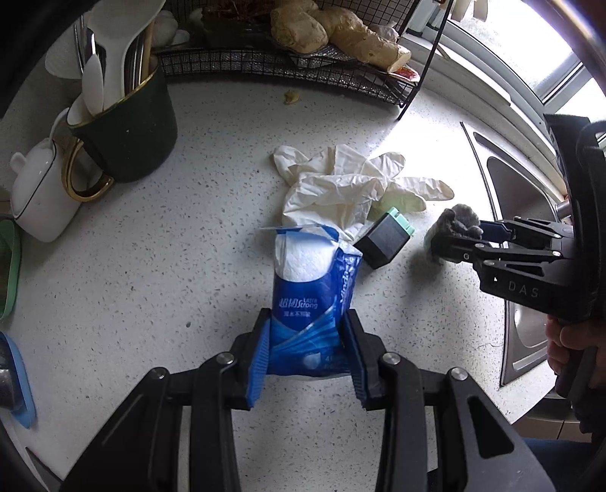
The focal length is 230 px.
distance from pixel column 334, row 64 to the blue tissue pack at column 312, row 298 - 25.1 cm
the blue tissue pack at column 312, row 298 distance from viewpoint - 10.7 cm
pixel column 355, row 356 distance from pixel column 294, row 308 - 3.8 cm
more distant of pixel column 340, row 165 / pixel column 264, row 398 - pixel column 340, row 165
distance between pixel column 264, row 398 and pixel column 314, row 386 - 3.8 cm
